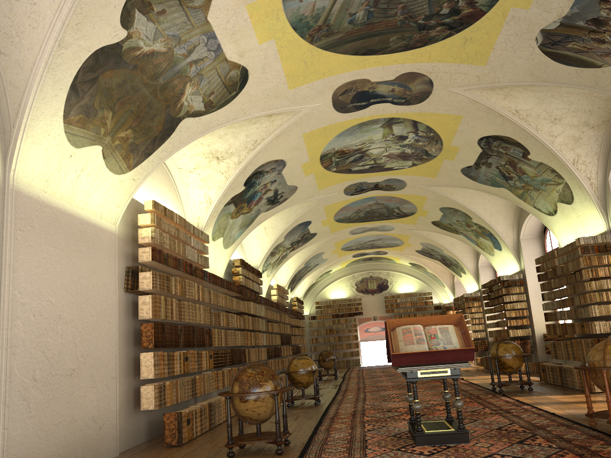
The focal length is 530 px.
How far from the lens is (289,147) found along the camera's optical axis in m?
14.6

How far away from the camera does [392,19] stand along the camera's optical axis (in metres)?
9.90

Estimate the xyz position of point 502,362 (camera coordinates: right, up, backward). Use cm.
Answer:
(542, -340, -1458)

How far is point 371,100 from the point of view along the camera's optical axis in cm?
1313

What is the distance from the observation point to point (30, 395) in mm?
7098

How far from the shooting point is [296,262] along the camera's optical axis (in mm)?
29498

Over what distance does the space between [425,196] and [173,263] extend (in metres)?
12.7

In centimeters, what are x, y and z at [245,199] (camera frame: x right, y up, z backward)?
(-182, 122, -1604)

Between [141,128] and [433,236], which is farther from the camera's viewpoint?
[433,236]

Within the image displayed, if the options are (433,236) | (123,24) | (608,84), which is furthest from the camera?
(433,236)

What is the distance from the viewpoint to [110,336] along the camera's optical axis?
951 centimetres

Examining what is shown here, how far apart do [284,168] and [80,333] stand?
8759 millimetres

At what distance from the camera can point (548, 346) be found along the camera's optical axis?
19938 millimetres

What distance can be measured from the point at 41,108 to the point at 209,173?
689cm

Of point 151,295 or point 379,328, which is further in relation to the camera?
point 379,328

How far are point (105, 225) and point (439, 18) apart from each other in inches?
287

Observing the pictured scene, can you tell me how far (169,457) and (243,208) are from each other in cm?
896

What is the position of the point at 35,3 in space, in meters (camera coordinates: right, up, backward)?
(-3.37, 2.95, -6.61)

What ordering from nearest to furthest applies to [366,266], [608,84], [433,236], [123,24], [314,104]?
[123,24] < [608,84] < [314,104] < [433,236] < [366,266]

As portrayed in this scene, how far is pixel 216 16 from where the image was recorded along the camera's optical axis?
8.48 metres

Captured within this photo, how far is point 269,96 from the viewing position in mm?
11576

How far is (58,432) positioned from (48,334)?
143 centimetres

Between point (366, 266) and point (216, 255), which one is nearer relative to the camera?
point (216, 255)
